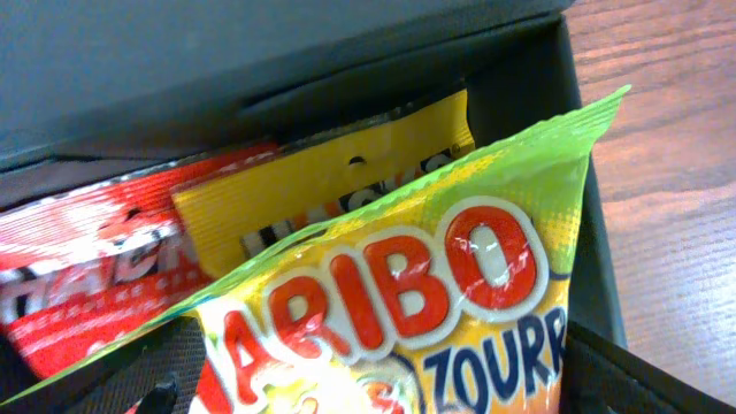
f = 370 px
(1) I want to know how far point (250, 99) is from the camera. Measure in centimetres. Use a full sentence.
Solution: From the viewpoint of this photo, point (250, 99) is 9.0 cm away.
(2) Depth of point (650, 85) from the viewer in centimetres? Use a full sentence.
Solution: The estimated depth of point (650, 85) from the camera is 16.9 cm.
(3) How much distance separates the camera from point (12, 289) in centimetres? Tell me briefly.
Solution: The distance between the lens and point (12, 289) is 12.3 cm.
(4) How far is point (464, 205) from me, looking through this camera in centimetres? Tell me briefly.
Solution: The photo places point (464, 205) at a depth of 8.1 cm.
